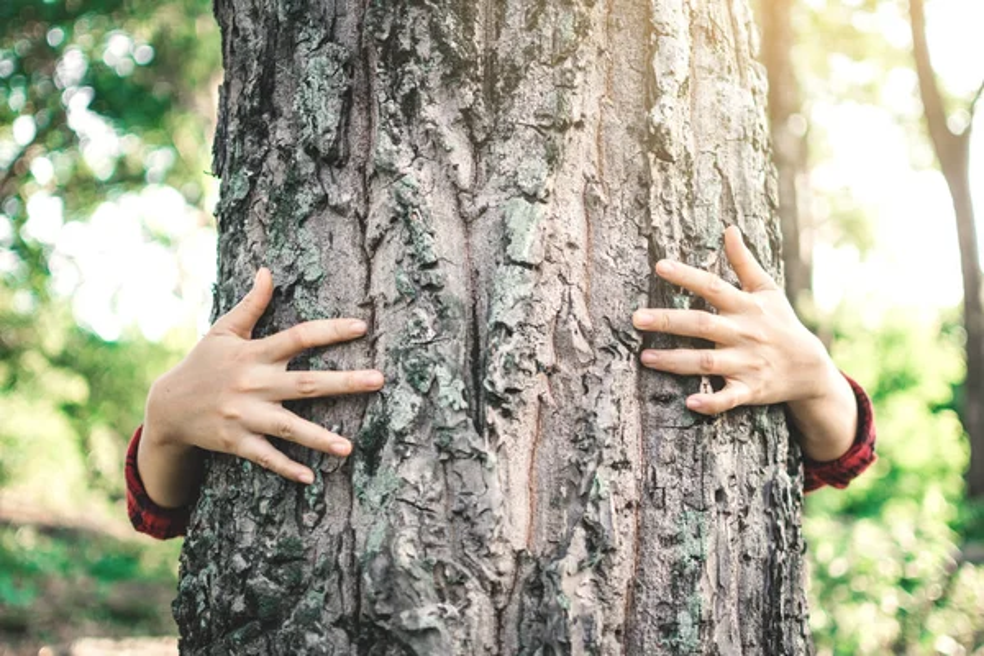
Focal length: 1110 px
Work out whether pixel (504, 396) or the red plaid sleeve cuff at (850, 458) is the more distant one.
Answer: The red plaid sleeve cuff at (850, 458).
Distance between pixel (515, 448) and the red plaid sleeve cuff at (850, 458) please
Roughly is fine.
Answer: 304 mm.
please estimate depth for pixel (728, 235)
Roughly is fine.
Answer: 695 mm.
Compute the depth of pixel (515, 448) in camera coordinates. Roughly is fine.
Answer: 644 mm.
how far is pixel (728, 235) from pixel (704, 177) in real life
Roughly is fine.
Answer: 39 mm.
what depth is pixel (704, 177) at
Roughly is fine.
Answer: 698 mm.
